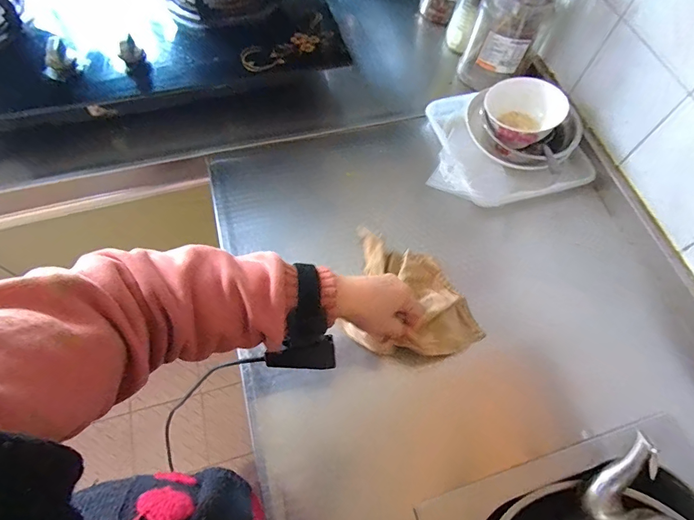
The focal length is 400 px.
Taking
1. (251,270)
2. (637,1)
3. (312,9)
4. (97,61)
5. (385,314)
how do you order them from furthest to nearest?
1. (312,9)
2. (97,61)
3. (637,1)
4. (385,314)
5. (251,270)

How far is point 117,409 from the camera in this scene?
108.9 centimetres

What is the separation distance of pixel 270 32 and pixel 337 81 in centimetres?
13.2

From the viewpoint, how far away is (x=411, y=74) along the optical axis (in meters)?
0.870

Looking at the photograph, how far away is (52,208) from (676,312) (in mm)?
948

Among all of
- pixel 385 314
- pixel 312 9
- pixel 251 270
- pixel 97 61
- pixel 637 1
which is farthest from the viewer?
pixel 312 9

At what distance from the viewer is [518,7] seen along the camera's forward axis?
0.579 m

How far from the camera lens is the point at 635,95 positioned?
1.799 feet

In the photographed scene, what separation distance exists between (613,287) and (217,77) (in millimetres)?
694

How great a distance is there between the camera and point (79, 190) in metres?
0.614

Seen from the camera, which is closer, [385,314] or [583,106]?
[385,314]

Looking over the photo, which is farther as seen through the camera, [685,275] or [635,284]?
[635,284]

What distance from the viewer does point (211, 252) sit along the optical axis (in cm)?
34.5

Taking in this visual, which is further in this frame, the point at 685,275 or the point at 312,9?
the point at 312,9

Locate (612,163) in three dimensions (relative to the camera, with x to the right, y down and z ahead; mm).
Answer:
(397, -145, 598)

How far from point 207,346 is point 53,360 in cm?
12.0

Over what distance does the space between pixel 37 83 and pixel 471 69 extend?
671mm

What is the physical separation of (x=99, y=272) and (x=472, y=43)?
0.669 metres

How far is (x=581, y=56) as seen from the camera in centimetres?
61.8

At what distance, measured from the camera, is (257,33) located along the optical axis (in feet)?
2.106

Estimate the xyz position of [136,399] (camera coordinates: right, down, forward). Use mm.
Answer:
(-587, 388, 1113)

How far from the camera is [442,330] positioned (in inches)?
19.11

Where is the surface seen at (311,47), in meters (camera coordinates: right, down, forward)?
(-0.055, -0.331, 0.623)
